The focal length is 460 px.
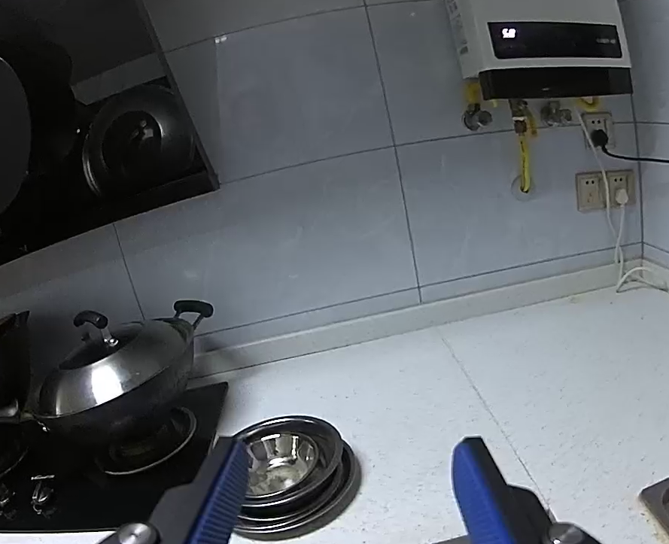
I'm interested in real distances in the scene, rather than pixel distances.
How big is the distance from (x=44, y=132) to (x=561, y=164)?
4.942 feet

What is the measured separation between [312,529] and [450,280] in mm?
947

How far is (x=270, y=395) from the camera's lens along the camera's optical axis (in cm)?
128.0

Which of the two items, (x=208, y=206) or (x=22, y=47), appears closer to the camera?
(x=22, y=47)

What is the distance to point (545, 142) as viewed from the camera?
4.484ft

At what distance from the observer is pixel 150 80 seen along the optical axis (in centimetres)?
102.0

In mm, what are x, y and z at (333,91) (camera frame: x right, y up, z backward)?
(-5, 544, -1311)

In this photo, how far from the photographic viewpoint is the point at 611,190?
1.42 meters

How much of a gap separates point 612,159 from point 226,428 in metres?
1.53

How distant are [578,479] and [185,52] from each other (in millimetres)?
1495

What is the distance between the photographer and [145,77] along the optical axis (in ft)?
3.27

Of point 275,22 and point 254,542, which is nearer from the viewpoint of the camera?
point 254,542

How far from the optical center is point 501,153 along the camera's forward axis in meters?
1.38

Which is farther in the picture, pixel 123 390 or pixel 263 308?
pixel 263 308

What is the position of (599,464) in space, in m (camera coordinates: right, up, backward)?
(0.507, -0.353, -0.716)

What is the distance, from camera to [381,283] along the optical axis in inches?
57.73

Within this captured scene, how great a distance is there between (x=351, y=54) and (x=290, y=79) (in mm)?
198

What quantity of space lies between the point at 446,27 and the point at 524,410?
1.13 meters

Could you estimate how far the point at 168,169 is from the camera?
120.4 cm

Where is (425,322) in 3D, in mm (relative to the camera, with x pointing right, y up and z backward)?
(298, -163, -1485)

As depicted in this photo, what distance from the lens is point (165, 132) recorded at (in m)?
1.13
